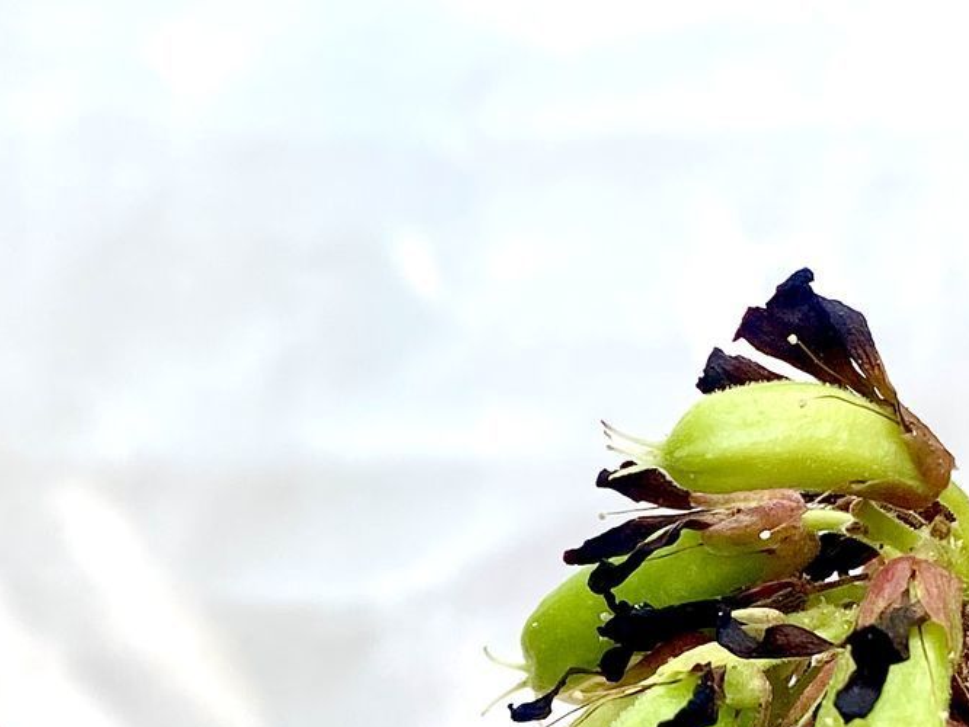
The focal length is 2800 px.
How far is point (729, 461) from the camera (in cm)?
18.3
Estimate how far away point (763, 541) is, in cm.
18.9
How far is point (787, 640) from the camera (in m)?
0.18
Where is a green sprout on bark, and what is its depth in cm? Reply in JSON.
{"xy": [768, 689], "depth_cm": 18.3}
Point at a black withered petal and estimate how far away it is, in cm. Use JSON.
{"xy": [818, 338], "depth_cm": 19.0}
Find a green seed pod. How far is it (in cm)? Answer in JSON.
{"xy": [799, 444], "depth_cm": 18.3}
